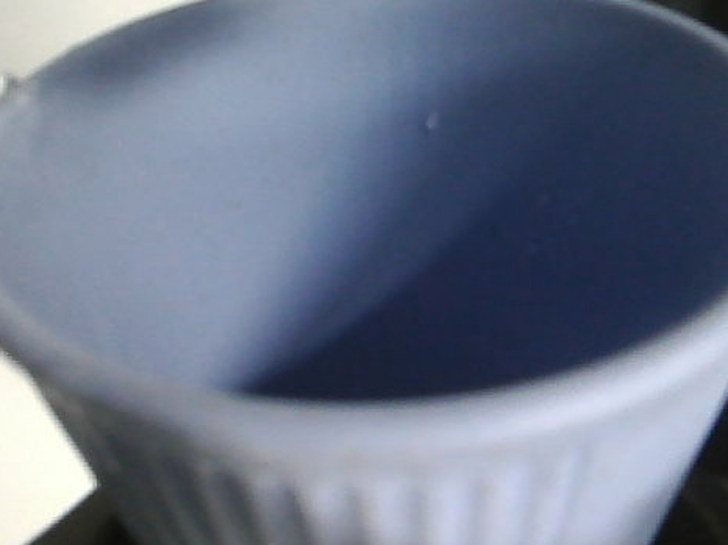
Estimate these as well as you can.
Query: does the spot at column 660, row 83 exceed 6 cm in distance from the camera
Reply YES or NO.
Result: YES
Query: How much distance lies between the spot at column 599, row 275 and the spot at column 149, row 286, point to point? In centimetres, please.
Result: About 6.3 cm, straight-line.
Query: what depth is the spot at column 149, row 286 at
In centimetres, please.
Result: 10.2 cm from the camera.
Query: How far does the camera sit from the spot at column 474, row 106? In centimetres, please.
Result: I'd estimate 11.3 cm.
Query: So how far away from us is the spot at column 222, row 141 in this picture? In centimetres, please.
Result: Estimated at 10.7 cm.
